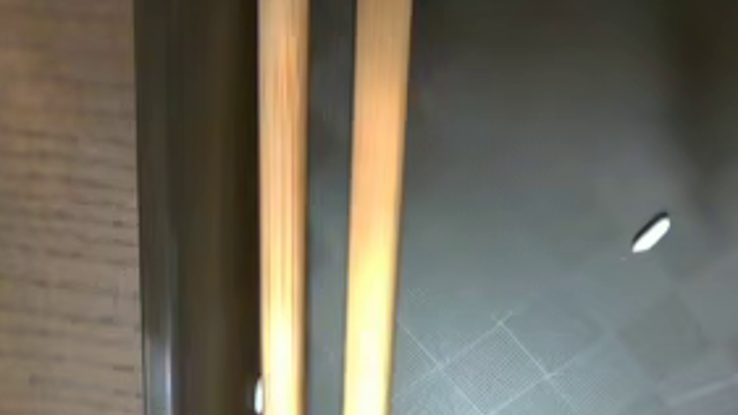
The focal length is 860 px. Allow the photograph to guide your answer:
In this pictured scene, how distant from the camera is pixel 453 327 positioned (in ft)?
0.444

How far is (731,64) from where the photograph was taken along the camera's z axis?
0.393 ft

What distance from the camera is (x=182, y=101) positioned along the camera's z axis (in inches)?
4.86

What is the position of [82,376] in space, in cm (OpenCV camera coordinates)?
(-4.9, 2.9, 14.8)

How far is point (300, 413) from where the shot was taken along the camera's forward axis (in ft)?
0.459

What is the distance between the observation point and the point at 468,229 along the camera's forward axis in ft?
0.427

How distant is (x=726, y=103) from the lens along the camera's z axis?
0.122 m

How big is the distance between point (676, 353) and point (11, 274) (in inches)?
4.29

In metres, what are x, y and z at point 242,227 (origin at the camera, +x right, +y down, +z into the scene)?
(-0.019, 0.003, 0.133)

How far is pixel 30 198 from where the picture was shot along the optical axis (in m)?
0.138

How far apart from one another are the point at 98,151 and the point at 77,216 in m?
0.012

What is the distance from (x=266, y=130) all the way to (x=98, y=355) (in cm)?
5.3

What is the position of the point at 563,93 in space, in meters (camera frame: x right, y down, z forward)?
(0.028, -0.016, 0.123)

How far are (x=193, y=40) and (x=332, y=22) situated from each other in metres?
0.019

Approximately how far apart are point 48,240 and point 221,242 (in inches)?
1.17

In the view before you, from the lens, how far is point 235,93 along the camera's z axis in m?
0.126

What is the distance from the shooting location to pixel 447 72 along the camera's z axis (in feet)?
0.405

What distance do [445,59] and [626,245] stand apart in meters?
0.040
